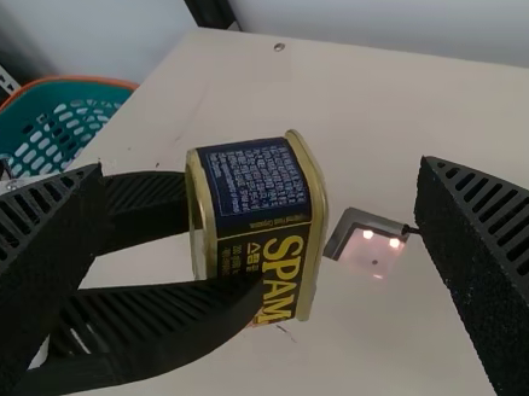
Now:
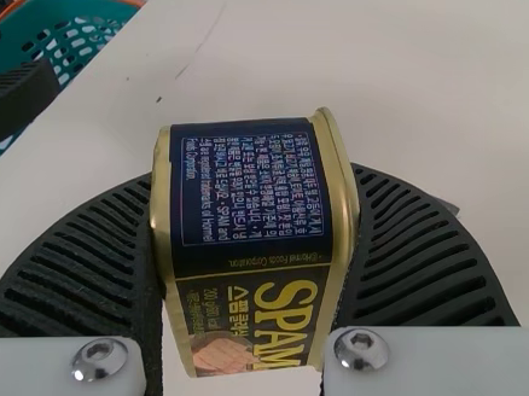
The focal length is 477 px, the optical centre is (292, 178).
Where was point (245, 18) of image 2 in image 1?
[228, 93]
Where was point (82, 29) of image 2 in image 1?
[77, 111]
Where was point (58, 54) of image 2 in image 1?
[55, 135]
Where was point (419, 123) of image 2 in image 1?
[378, 165]
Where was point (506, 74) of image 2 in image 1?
[442, 122]
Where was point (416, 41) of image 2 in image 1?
[370, 102]
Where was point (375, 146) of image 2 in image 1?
[344, 186]
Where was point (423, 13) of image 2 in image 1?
[374, 80]
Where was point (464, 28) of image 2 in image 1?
[407, 89]
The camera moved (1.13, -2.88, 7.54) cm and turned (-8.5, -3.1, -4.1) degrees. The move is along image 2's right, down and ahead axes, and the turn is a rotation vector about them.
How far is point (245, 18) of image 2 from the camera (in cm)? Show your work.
In image 1: (228, 93)
Lens distortion: small
Corrected for the turn = (228, 93) rotated by (8.5, 3.1, 4.1) degrees = (261, 15)
Disparity in x = 261 - 245 = 16 px
Pixels from centre = 261 - 292 = -31 px
Depth = (focal length * move right - pixels from centre * move ahead) / disparity = (477 * 1.13 - (-31) * 7.54) / 16 = (539.01 - (-233.74)) / 16 = 772.75 / 16 = 48.3 cm
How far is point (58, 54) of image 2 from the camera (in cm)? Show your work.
In image 1: (55, 135)
Lens distortion: small
Corrected for the turn = (55, 135) rotated by (8.5, 3.1, 4.1) degrees = (87, 48)
Disparity in x = 87 - 58 = 29 px
Pixels from centre = 87 - 292 = -205 px
Depth = (focal length * move right - pixels from centre * move ahead) / disparity = (477 * 1.13 - (-205) * 7.54) / 29 = (539.01 - (-1545.7)) / 29 = 2084.71 / 29 = 71.9 cm
